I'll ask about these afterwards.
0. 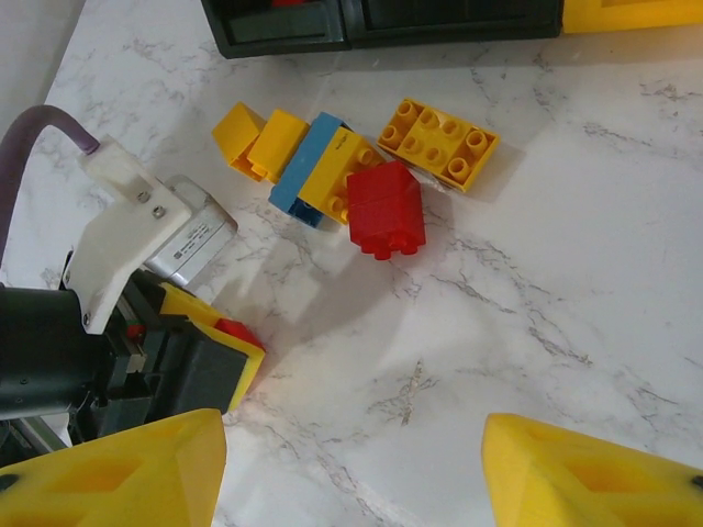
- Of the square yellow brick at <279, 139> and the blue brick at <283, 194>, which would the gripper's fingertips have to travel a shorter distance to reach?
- the blue brick
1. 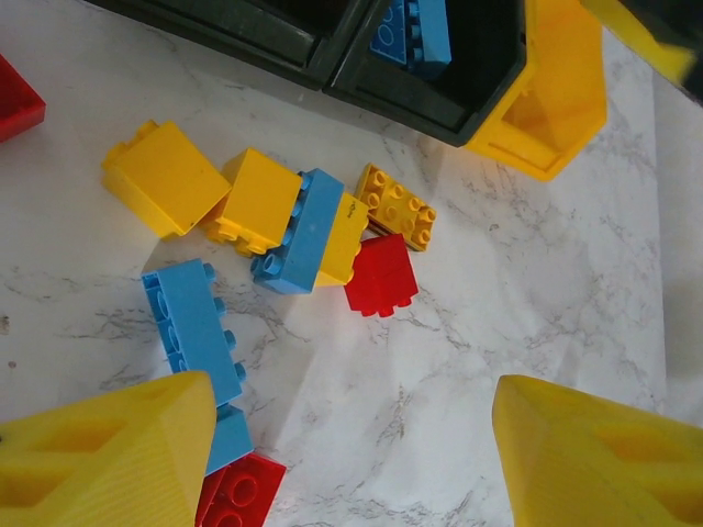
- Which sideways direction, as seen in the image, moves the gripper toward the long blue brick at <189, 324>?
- left
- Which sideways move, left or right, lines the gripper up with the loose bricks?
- left
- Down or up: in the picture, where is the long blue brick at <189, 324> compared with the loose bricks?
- down
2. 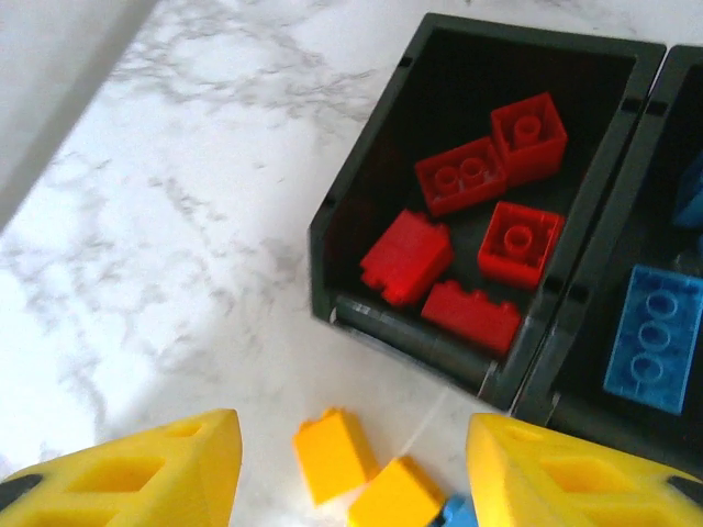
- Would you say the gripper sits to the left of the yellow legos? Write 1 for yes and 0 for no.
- 0
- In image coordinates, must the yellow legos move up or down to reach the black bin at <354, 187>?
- up
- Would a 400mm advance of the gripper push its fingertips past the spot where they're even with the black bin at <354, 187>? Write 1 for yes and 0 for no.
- 1
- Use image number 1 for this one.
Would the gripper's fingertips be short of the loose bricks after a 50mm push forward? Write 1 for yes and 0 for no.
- 1
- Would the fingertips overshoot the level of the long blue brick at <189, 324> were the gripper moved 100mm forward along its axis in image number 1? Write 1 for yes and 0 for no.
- 1
